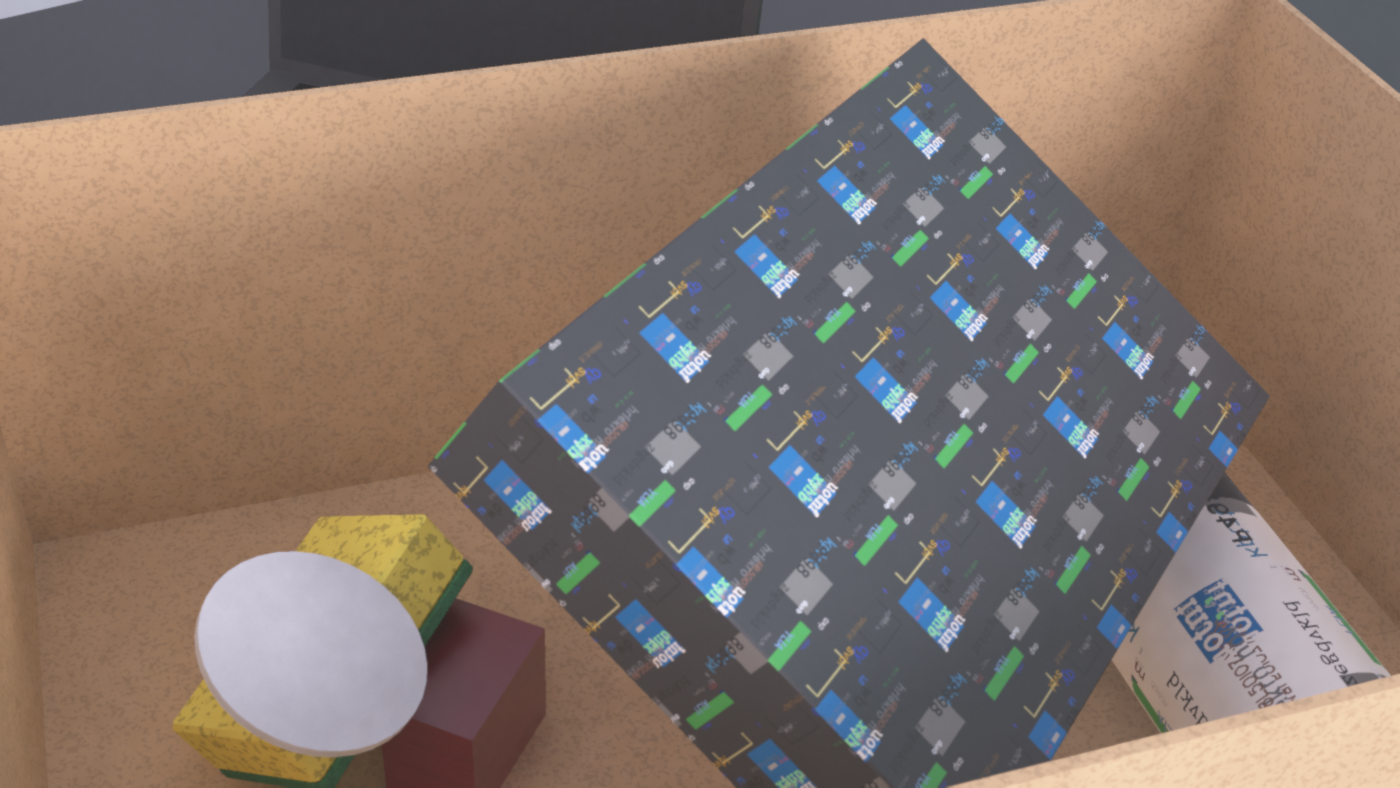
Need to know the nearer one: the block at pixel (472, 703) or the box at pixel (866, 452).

The box

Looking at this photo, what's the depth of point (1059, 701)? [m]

0.572 meters

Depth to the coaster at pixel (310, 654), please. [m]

0.637 meters

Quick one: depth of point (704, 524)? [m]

0.534 meters

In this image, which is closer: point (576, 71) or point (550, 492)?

Point (550, 492)

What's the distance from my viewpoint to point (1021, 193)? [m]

0.703 meters

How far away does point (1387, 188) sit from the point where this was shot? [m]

0.767 meters

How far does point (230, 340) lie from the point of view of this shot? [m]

0.776 meters

